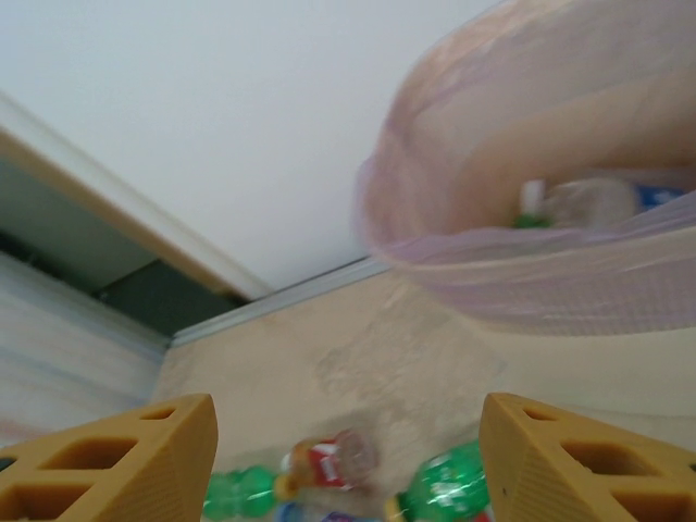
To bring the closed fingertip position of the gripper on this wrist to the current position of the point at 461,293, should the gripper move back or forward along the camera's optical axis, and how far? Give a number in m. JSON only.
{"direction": "forward", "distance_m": 0.163}

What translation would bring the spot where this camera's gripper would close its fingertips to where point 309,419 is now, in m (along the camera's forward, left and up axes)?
(0.523, 0.053, -0.198)

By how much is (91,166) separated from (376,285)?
50.5 cm

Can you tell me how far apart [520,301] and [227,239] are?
666mm

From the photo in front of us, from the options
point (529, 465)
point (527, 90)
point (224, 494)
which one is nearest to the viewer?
point (529, 465)

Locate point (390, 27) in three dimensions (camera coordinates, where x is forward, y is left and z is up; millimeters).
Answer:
(492, -53, 266)

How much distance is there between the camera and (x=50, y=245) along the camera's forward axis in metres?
3.38

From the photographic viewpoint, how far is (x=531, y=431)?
73 millimetres

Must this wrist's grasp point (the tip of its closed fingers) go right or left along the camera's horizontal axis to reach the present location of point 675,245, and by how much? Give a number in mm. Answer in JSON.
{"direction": "right", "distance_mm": 144}

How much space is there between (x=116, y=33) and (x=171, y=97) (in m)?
0.10

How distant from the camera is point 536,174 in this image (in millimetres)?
457

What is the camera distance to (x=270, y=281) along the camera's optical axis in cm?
92.5

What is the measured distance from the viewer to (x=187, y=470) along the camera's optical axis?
0.08m

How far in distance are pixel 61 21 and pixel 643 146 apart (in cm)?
65.9

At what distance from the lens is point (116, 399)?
2.964ft

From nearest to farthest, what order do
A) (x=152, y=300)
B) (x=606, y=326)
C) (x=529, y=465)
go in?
(x=529, y=465) → (x=606, y=326) → (x=152, y=300)

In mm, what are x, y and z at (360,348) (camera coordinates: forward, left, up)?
(634, -22, -133)

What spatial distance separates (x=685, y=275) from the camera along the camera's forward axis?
0.21 m

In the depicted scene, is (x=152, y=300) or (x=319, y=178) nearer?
(x=319, y=178)

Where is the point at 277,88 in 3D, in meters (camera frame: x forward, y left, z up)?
(0.564, 0.089, 0.224)

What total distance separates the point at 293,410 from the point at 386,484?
0.20 metres

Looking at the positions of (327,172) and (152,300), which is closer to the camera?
(327,172)

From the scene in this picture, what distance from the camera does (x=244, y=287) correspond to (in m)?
0.94

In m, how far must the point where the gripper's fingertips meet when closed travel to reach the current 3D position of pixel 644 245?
0.16

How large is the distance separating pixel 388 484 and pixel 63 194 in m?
0.70

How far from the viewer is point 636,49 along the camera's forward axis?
0.33 meters

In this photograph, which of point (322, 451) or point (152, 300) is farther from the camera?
point (152, 300)
